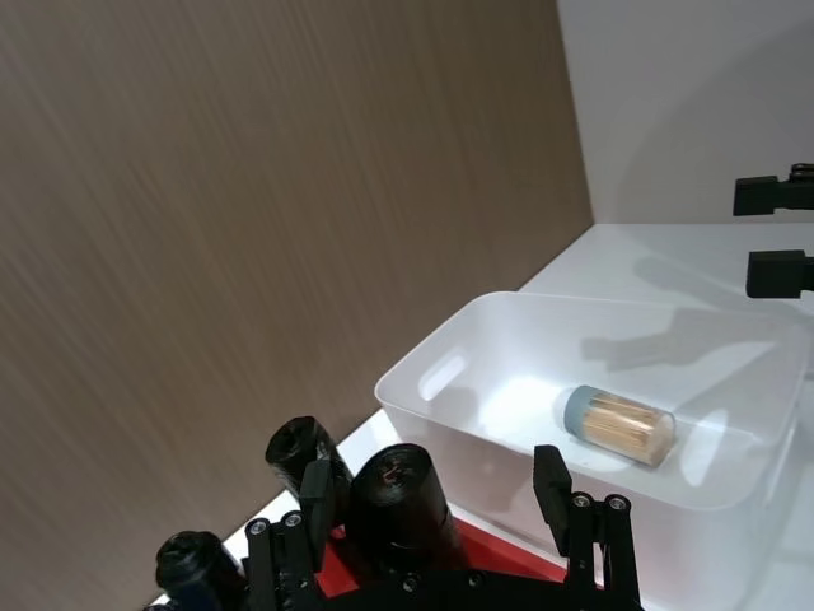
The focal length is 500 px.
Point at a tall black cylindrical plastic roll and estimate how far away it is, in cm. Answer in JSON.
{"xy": [400, 518], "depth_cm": 27.0}
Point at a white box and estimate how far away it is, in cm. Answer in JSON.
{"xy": [473, 395], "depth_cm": 54.4}
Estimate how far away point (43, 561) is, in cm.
41.1
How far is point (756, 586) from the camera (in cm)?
31.3
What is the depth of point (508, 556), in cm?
31.9
